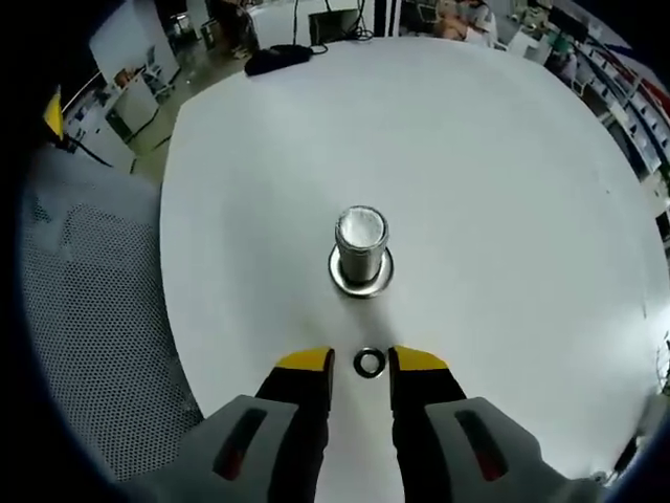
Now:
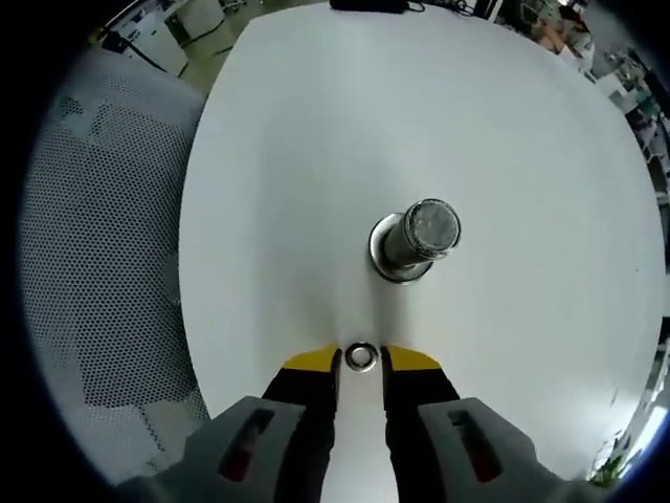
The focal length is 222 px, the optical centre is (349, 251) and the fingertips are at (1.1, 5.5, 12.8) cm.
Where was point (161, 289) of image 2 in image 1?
[168, 383]
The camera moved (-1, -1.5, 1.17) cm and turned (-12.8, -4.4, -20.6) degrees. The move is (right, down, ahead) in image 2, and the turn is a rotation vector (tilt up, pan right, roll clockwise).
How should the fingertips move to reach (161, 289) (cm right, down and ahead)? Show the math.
Same point in image 1: (168, 383)
Lens distortion: too large to triangulate
Depth by eye ~ 14.0 cm
Right of the camera ~ -16.5 cm
Down from the camera ~ 3.3 cm
From the fingertips = (right, down, depth) - fingertips = (-16.5, 3.3, 14.0) - (1.1, 5.5, 12.8) = (-17.6, -2.2, 1.2) cm
If I closed now, would that point be between the fingertips? no
